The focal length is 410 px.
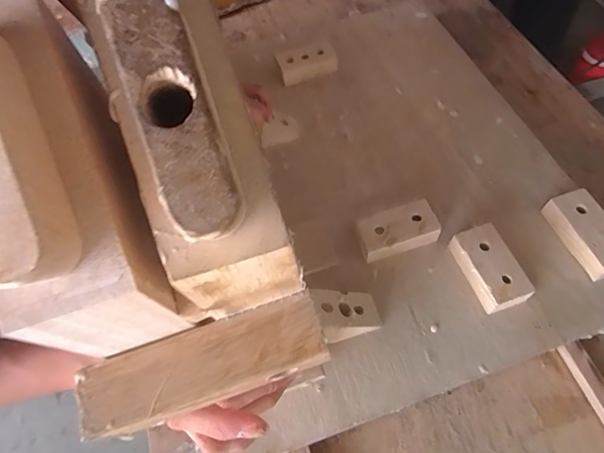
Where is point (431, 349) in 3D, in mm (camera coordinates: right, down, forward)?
(113, 107, 349)

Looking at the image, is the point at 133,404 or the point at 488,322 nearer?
the point at 133,404

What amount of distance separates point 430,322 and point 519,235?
0.446ft

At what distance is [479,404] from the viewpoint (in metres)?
0.357

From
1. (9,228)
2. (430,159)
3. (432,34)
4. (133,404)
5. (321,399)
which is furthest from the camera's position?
(432,34)

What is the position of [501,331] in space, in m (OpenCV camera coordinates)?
(0.177, 0.093, 0.351)

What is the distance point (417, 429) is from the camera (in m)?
0.350

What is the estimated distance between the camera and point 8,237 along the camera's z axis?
0.075 metres

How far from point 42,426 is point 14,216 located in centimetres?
137.3

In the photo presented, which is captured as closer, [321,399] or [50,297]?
[50,297]

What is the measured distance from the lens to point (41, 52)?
0.299 ft

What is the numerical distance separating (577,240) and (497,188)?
0.094 m

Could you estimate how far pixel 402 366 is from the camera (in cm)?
34.5

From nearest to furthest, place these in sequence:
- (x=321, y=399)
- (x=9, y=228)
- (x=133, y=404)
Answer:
(x=9, y=228) → (x=133, y=404) → (x=321, y=399)

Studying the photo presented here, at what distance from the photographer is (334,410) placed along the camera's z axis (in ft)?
1.096

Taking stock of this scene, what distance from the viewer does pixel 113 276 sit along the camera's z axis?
0.298 ft

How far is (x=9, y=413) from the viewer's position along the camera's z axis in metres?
1.184

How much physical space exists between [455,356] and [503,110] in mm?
309

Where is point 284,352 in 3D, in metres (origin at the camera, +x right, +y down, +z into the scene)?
(-0.005, 0.037, 0.121)

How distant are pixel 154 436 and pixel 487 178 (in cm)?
41.4

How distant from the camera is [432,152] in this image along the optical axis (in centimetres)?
45.9

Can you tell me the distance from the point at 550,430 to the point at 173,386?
0.359 metres

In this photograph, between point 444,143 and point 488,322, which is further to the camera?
point 444,143
